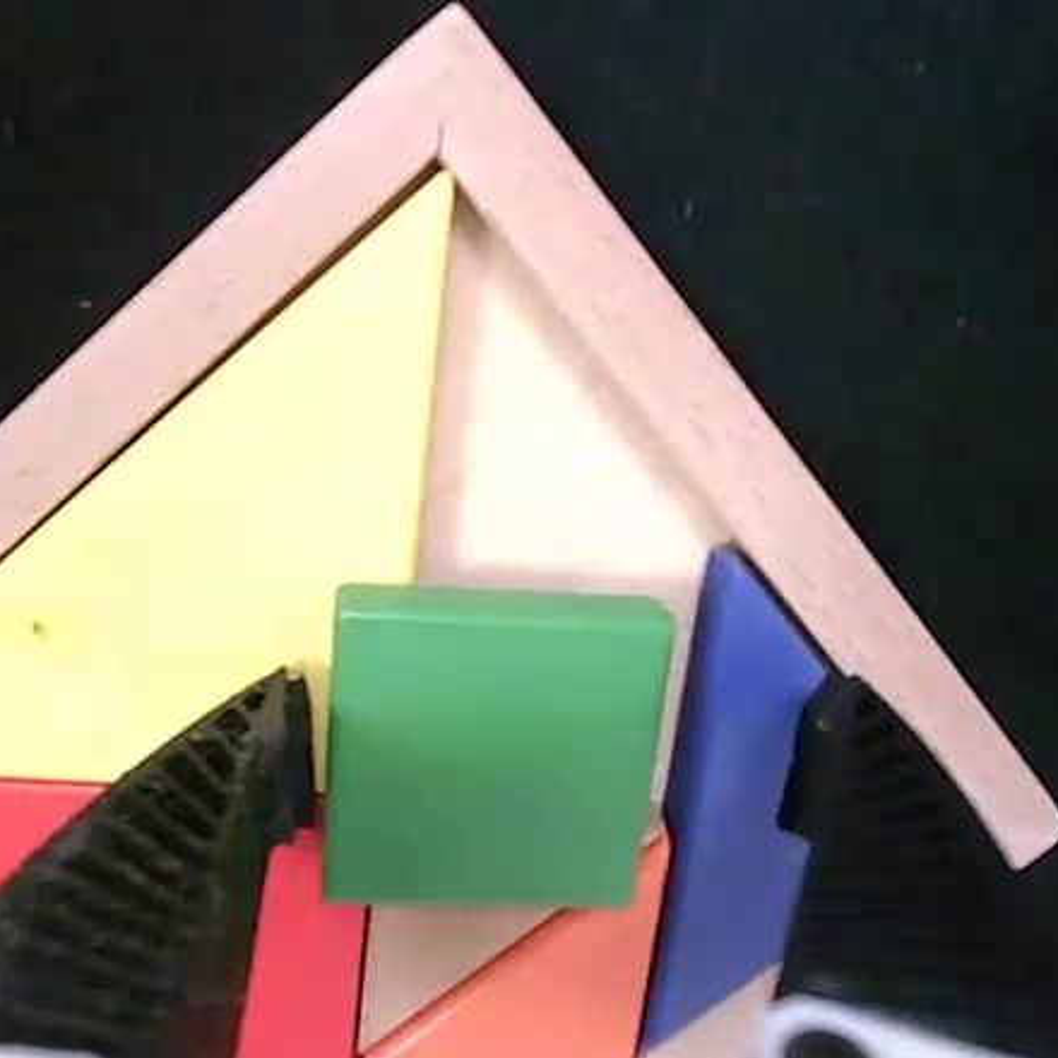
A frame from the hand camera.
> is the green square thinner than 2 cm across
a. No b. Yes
a
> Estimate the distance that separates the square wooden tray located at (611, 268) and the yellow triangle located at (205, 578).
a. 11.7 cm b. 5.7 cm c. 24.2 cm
b
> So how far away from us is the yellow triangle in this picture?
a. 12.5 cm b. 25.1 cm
a
